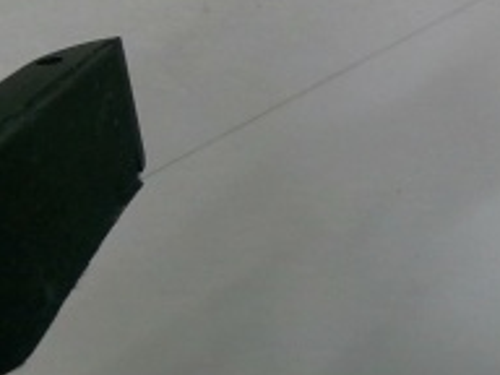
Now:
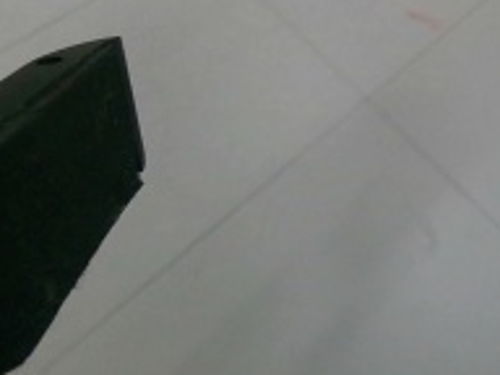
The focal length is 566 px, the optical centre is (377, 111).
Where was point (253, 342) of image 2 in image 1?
[367, 174]
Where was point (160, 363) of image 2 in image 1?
[283, 172]
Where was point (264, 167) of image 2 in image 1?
[397, 29]
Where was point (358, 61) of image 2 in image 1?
out of view
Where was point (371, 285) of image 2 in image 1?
[480, 150]
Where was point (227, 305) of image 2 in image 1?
[348, 139]
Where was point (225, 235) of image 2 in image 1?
[354, 80]
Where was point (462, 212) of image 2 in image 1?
out of view
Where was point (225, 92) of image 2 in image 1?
out of view
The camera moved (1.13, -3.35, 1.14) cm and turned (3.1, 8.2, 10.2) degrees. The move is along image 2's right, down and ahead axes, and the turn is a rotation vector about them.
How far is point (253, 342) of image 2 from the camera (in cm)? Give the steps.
Match in image 1: (367, 174)
Lens distortion: small
Corrected for the turn = (367, 174) rotated by (-3.1, -8.2, -10.2) degrees = (300, 214)
Parallax in y = 214 − 342 = -128 px
Pixels from centre = 214 − 111 = 103 px
Depth = (focal length × move down − pixels from centre × move ahead) ÷ parallax = (566 × (-3.35) − 103 × 1.14) ÷ (-128) = (-1896.1 − 117.42) ÷ (-128) = -2013.52 ÷ (-128) = 15.7 cm
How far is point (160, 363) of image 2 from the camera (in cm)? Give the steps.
Match in image 1: (283, 172)
Lens distortion: small
Corrected for the turn = (283, 172) rotated by (-3.1, -8.2, -10.2) degrees = (212, 229)
Parallax in y = 229 − 363 = -134 px
Pixels from centre = 229 − 111 = 118 px
Depth = (focal length × move down − pixels from centre × move ahead) ÷ parallax = (566 × (-3.35) − 118 × 1.14) ÷ (-134) = (-1896.1 − 134.52) ÷ (-134) = -2030.62 ÷ (-134) = 15.2 cm
